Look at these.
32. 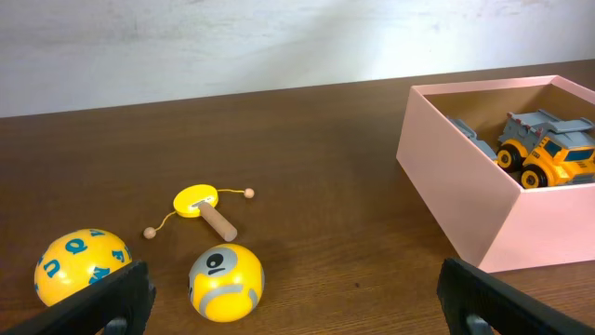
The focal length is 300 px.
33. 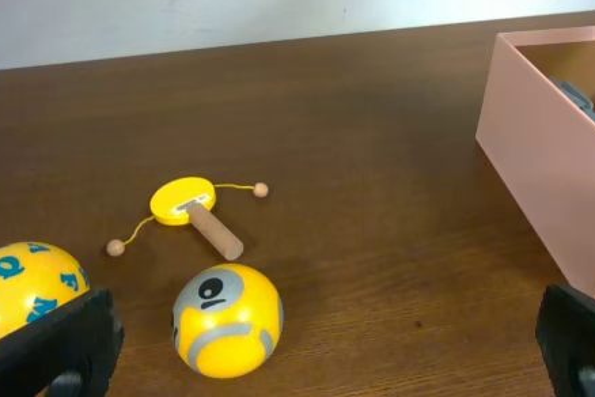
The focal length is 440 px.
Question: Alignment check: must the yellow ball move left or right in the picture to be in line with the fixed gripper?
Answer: right

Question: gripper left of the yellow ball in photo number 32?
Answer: no

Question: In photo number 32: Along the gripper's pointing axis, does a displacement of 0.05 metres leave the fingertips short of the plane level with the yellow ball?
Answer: yes

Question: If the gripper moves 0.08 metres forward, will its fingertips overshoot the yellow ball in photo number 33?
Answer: no

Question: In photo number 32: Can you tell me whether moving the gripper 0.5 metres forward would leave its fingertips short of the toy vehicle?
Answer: no

